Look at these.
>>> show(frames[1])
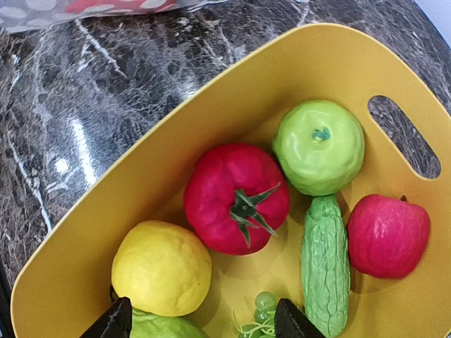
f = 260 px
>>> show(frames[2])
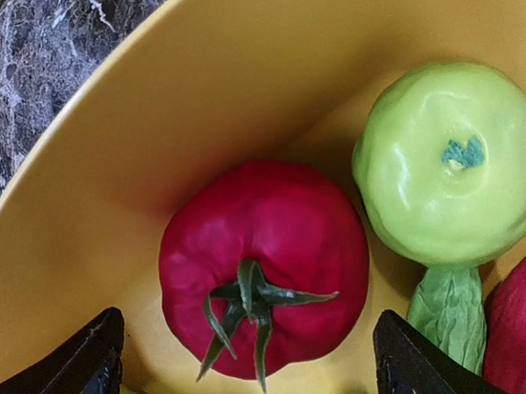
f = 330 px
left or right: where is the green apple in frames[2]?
Right
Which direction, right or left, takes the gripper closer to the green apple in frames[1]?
Right
